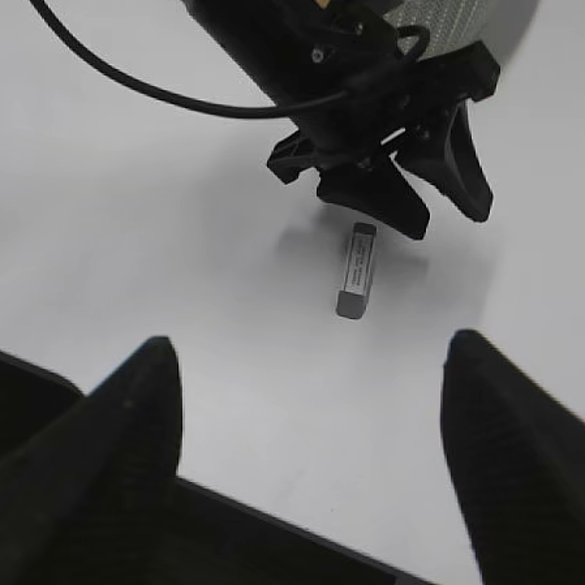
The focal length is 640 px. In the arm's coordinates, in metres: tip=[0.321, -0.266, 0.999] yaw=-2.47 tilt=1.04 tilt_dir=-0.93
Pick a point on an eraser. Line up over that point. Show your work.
Eraser: pixel (353, 299)
Going straight down, the gripper lands at: (285, 575)
Error right in the image ~ 0.038 m
Error up in the image ~ 0.144 m
Image right, in the arm's axes = (cos(yaw), sin(yaw)) = (cos(-2.47), sin(-2.47)) = (-0.783, -0.622)
Image up, in the arm's axes = (-sin(yaw), cos(yaw)) = (0.622, -0.783)
Move = error right * image right + error up * image up = 0.038 * (-0.783, -0.622) + 0.144 * (0.622, -0.783) = (0.060, -0.136) m
Goal = tip + move = (0.321, -0.266) + (0.060, -0.136) = (0.381, -0.402) m
Distance to move = sqrt(0.060**2 + (-0.136)**2) = 0.149 m
Lined up before moving (within 0.02 m)? 0.149 >= 0.02, so no
